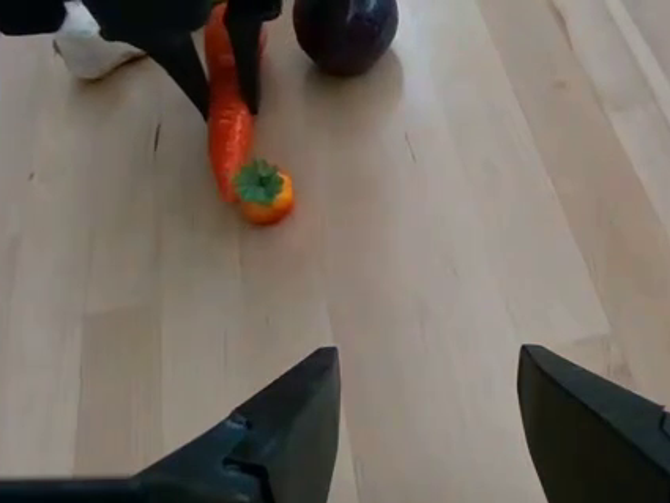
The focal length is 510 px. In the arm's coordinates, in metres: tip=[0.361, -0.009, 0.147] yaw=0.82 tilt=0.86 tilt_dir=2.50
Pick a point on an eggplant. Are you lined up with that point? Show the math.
Eggplant: pixel (346, 29)
Spot straight below the gripper: (439, 472)
Error right in the image ≈ -0.042 m
Error up in the image ≈ 0.256 m
Image right, in the arm's axes = (cos(yaw), sin(yaw)) = (cos(0.82), sin(0.82)) = (0.682, 0.731)
Image up, in the arm's axes = (-sin(yaw), cos(yaw)) = (-0.731, 0.682)
Move = error right · image right + error up · image up = -0.042 · (0.682, 0.731) + 0.256 · (-0.731, 0.682) = (-0.216, 0.144) m
Goal = tip + move = (0.361, -0.009) + (-0.216, 0.144) = (0.145, 0.135) m
Length of the move = √((-0.216)² + 0.144²) = 0.260 m
Lined up (within 0.02 m)? 0.260 ≥ 0.02, so no
